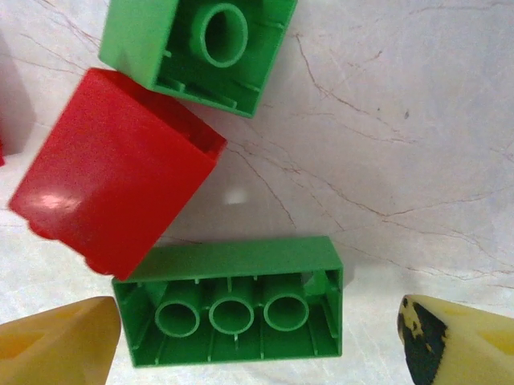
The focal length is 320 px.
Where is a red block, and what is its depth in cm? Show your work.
Pixel: (116, 168)
Opposite edges: (51, 132), (178, 212)
Span in the image = sqrt((178 - 51)^2 + (212 - 132)^2) = 150 px
Physical span: about 3.1 cm
Distance from the camera = focal length * physical span / span in the image = 320 * 3.1 / 150 = 6.6 cm
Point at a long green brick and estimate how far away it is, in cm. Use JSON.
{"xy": [233, 301], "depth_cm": 9.9}
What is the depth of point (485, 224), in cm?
10.5
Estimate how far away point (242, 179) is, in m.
0.10
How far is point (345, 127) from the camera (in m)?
0.10
